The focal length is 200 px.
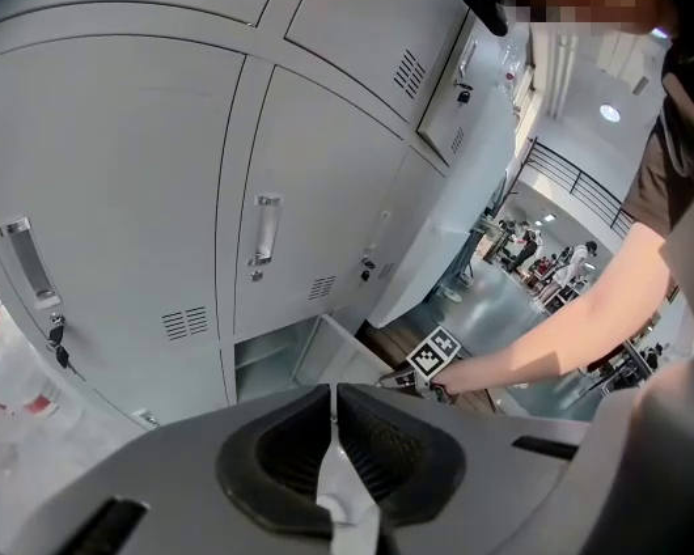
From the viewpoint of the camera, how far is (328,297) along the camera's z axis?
0.509 metres

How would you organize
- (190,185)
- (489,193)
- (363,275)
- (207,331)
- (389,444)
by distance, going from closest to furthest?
(389,444) < (190,185) < (207,331) < (363,275) < (489,193)

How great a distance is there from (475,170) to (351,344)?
2.397ft

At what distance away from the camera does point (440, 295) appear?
1303 mm

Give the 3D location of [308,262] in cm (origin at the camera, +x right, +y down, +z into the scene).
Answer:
(-7.3, -2.9, 36.9)

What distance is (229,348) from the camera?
357 millimetres

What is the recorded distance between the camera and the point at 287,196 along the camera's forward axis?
25.3 centimetres

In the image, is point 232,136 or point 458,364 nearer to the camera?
point 232,136

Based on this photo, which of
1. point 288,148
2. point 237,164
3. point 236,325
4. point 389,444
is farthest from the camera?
point 236,325

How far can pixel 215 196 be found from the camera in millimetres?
185

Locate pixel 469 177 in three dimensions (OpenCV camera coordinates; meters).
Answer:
(0.425, -0.348, 0.603)

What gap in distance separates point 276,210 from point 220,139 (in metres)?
0.114

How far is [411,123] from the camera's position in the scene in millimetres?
316

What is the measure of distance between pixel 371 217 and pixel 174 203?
34.9cm

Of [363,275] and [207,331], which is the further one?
[363,275]

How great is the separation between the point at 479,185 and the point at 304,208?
79.0cm

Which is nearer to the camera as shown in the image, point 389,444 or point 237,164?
point 389,444

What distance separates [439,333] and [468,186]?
0.558 m

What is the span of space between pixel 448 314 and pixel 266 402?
4.577ft

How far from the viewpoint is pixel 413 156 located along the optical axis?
0.378 meters

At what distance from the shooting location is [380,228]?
0.468 meters

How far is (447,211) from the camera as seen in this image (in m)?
0.615

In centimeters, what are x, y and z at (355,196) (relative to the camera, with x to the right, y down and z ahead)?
(1.6, -14.4, 34.4)
